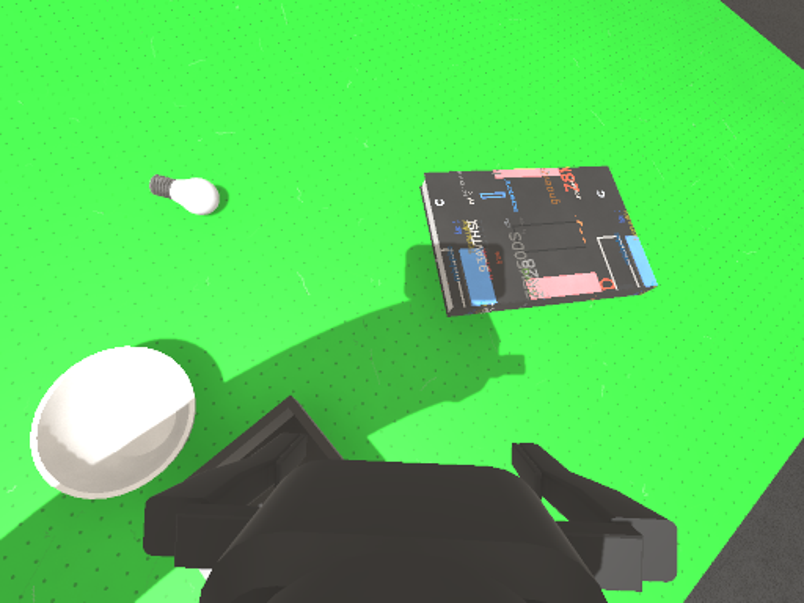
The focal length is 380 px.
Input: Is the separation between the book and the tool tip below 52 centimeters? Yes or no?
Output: yes
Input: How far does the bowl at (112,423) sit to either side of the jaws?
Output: left: 19.7 centimeters
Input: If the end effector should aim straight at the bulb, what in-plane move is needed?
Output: left: 17.1 centimeters; up: 15.0 centimeters
